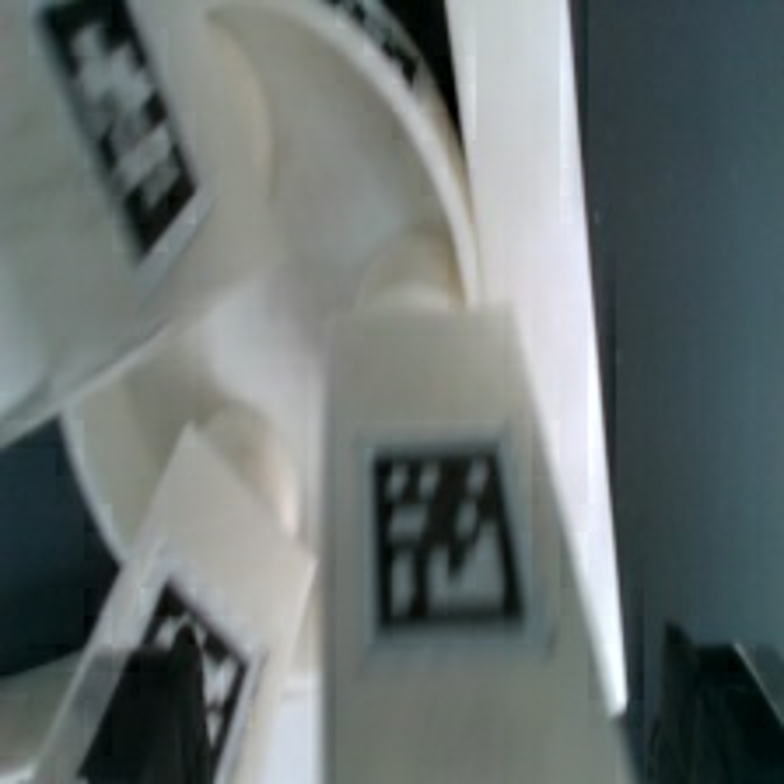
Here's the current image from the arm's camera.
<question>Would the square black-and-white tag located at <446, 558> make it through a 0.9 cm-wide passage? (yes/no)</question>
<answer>No</answer>
